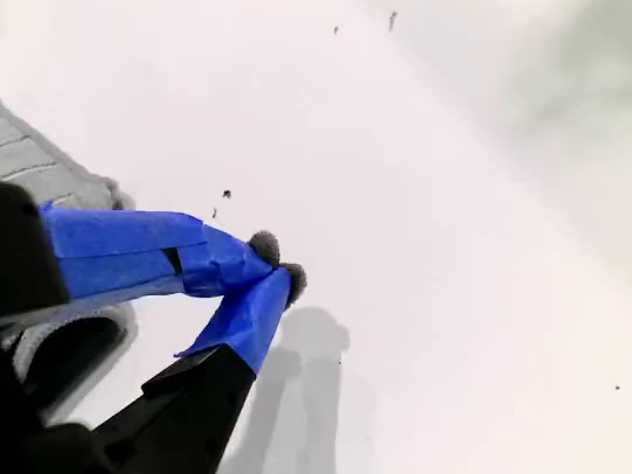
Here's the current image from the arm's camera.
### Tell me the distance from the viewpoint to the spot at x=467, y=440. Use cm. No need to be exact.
14cm, roughly.

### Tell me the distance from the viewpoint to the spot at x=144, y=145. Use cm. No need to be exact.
21cm, roughly.

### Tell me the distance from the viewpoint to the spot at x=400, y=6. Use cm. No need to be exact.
19cm, roughly.

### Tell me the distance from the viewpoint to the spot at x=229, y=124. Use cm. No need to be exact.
20cm, roughly.

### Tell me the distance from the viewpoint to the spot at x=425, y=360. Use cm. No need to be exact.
15cm, roughly.

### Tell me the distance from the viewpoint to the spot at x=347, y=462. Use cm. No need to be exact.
15cm, roughly.

